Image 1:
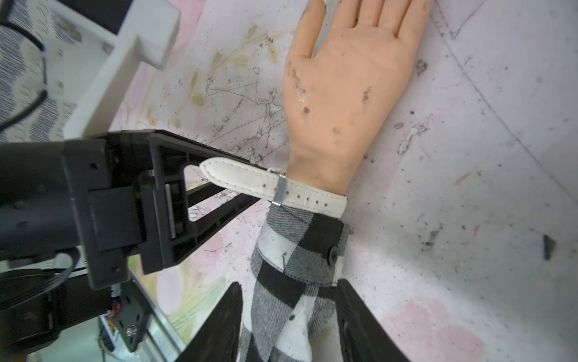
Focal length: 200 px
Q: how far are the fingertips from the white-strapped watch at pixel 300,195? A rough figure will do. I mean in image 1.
approx 48 millimetres
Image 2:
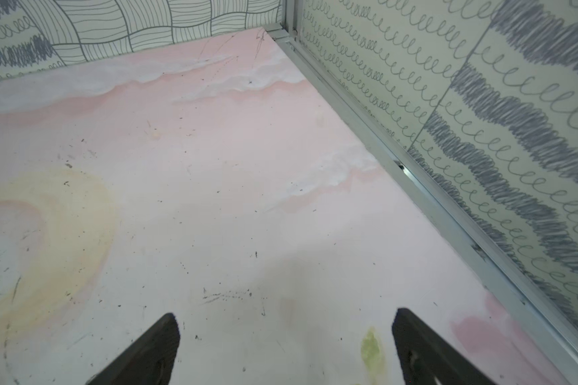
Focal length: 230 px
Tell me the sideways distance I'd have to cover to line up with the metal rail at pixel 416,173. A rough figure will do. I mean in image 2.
171 millimetres right to line up with the metal rail at pixel 416,173.
